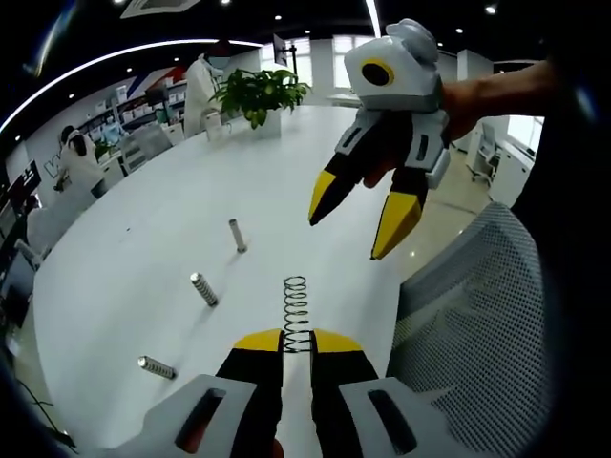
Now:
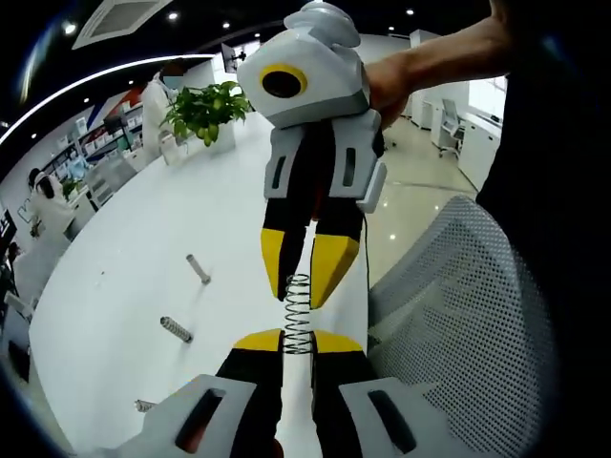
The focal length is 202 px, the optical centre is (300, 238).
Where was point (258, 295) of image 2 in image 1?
[294, 271]
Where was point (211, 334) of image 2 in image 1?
[239, 301]
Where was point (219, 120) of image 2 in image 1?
[268, 105]
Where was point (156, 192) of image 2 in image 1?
[195, 163]
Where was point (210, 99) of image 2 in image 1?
[262, 84]
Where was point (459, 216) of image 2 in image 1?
[495, 219]
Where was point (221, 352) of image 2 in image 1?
[246, 320]
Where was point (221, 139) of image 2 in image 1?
[267, 125]
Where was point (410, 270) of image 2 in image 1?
[443, 267]
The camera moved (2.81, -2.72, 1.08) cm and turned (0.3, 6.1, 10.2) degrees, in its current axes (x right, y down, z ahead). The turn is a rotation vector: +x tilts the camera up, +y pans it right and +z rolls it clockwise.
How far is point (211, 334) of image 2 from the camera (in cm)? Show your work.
Same point in image 1: (239, 301)
Lens distortion: too large to triangulate
Depth by eye: about 22.5 cm
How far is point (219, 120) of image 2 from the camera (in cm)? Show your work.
Same point in image 1: (268, 105)
Lens distortion: too large to triangulate
Depth by eye: about 63.7 cm
